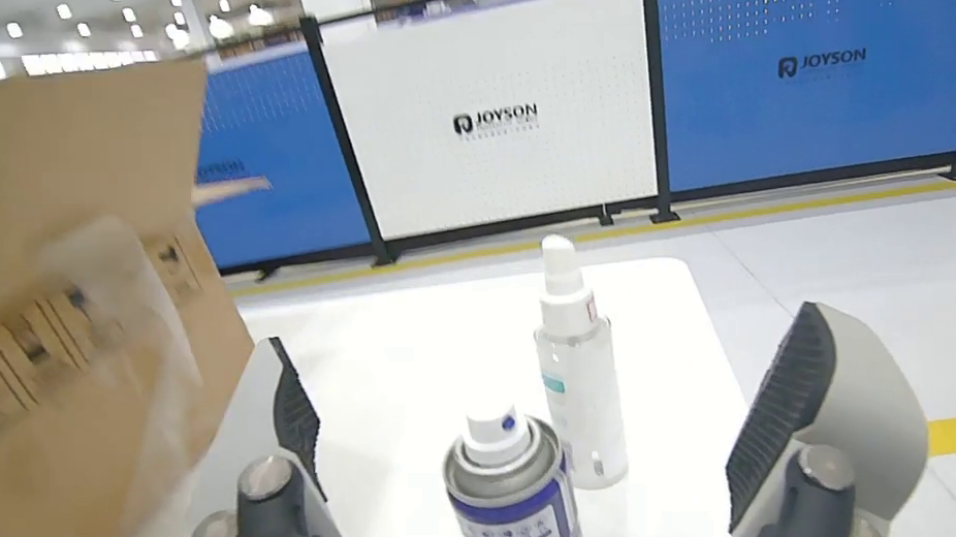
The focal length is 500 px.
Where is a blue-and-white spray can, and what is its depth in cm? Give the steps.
Pixel: (520, 526)
Edges: (461, 532), (577, 509)
Size in the image = √((577 − 461)² + (532 − 509)²) = 118 px
True size ≈ 4.1 cm
Depth = focal length × true size ÷ size in the image = 500 × 4.1 ÷ 118 = 17.4 cm
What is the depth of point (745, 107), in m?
2.29
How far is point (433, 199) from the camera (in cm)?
252.3
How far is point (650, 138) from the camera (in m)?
2.37
